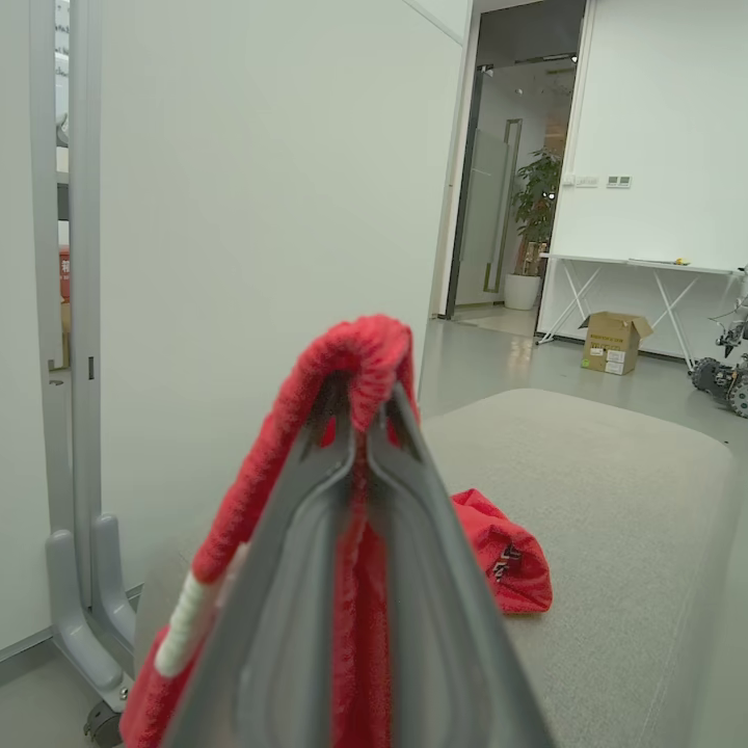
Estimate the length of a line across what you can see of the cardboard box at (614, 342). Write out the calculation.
Actual size ≈ 32.6 cm
Endpoints: (586, 338), (639, 347)
Size in the image = √((639 - 586)² + (347 - 338)²) = 54 px
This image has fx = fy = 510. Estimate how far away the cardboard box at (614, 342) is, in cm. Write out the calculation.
Depth = focal length × actual size / size in the image = 510 × 32.6 / 54 = 307.9 cm
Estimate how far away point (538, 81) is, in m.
4.680
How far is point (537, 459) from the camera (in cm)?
85.0
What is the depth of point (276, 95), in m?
0.896
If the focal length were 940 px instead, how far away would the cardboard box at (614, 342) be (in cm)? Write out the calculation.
Depth = focal length × actual size / size in the image = 940 × 32.6 / 54 = 567.5 cm
